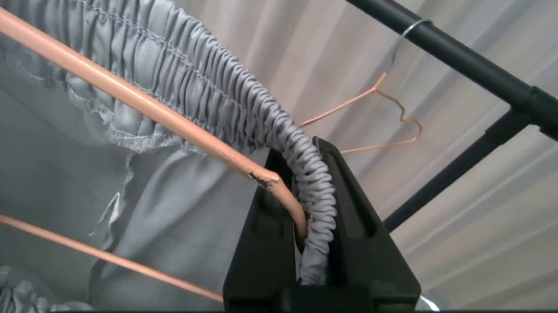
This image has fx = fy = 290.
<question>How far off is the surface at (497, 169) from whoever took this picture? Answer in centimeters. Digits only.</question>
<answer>99.1</answer>
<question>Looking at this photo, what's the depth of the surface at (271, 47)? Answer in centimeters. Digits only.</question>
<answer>111.4</answer>
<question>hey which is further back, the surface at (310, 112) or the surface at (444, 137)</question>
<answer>surface at (310, 112)</answer>
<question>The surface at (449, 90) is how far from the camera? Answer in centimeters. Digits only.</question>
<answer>94.9</answer>
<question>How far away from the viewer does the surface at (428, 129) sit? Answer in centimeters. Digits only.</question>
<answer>104.2</answer>
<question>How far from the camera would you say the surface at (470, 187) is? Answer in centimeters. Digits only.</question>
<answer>106.9</answer>
